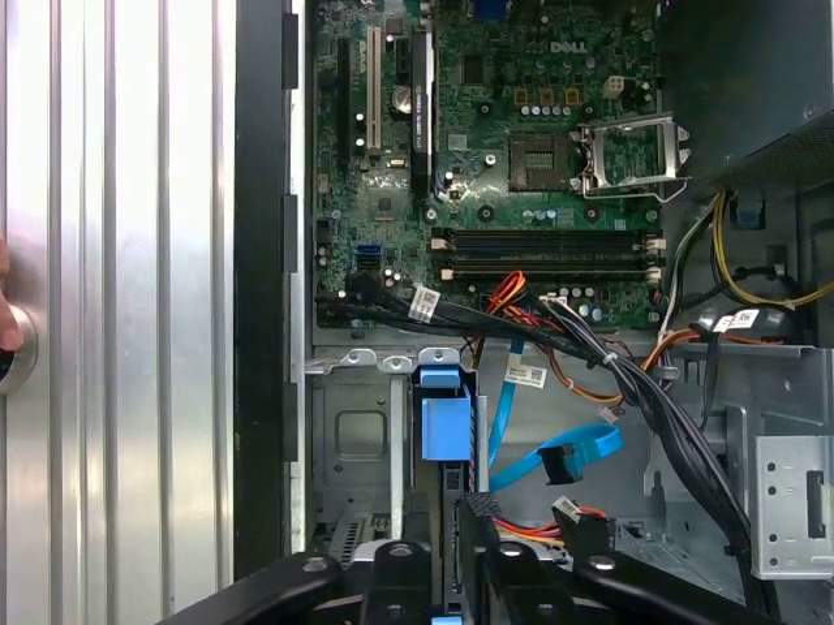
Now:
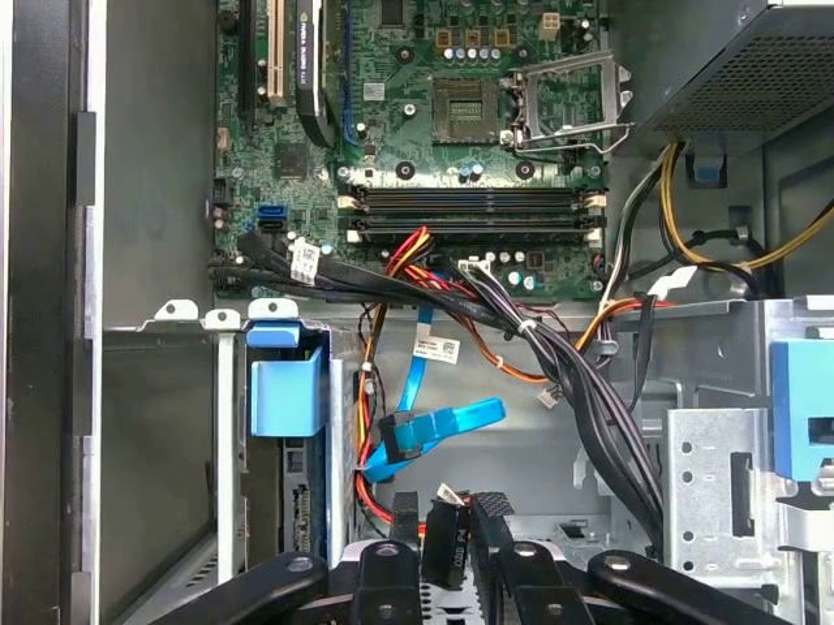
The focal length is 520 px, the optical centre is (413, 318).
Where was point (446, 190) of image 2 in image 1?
[524, 232]
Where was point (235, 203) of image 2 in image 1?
[333, 242]
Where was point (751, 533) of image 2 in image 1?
[822, 535]
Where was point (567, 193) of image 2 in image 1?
[629, 235]
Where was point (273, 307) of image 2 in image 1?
[438, 355]
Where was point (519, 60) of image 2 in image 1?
[585, 115]
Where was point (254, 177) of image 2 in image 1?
[351, 218]
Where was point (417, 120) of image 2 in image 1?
[496, 168]
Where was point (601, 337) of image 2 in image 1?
[662, 364]
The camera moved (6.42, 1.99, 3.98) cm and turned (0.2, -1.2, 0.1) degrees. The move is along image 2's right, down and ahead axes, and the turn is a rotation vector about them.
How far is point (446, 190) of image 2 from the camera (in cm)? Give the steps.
Same point in image 1: (524, 232)
Lens distortion: small
Corrected for the turn = (524, 232) rotated by (-0.2, 1.2, -0.1) degrees = (535, 233)
Disparity in x = 535 - 446 = 89 px
Pixels from centre = 535 - 413 = 122 px
Depth = (focal length * move right - pixels from centre * move ahead) / disparity = (520 * 6.42 - 122 * 3.98) / 89 = (3338.4 - 485.56) / 89 = 2852.84 / 89 = 32.1 cm
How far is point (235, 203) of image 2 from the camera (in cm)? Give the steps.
Same point in image 1: (333, 242)
Lens distortion: small
Corrected for the turn = (333, 242) rotated by (-0.2, 1.2, -0.1) degrees = (344, 244)
Disparity in x = 344 - 235 = 109 px
Pixels from centre = 344 - 413 = -69 px
Depth = (focal length * move right - pixels from centre * move ahead) / disparity = (520 * 6.42 - (-69) * 3.98) / 109 = (3338.4 - (-274.62)) / 109 = 3613.02 / 109 = 33.1 cm
